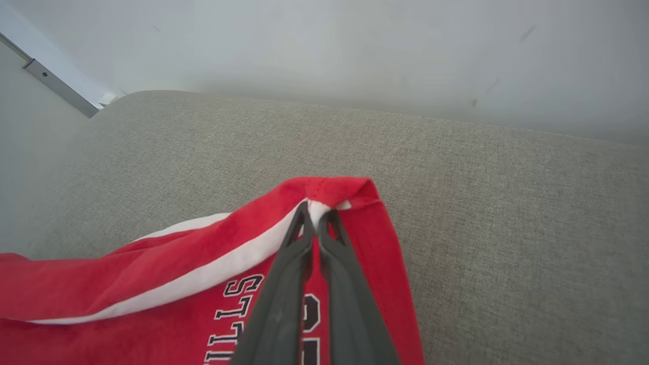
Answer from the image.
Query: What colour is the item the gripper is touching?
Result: It is red with white trim.
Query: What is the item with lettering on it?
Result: A sports jersey
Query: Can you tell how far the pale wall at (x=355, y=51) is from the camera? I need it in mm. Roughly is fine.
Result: 264 mm
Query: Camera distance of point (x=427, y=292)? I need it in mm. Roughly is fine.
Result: 124 mm
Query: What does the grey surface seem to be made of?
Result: Woven fabric
